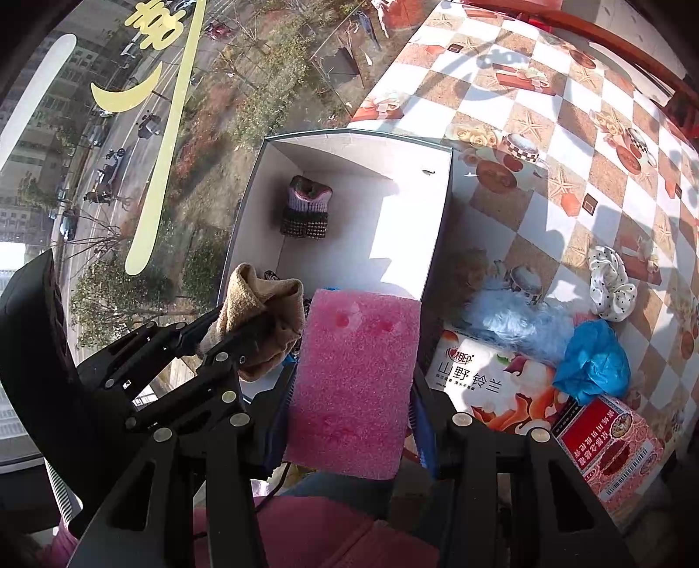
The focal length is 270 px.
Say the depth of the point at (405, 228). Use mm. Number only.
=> 302
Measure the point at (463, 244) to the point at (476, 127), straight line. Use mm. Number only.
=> 164
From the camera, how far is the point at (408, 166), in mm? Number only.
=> 263
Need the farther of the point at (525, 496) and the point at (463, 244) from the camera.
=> point at (463, 244)
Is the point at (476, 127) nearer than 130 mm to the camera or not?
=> no
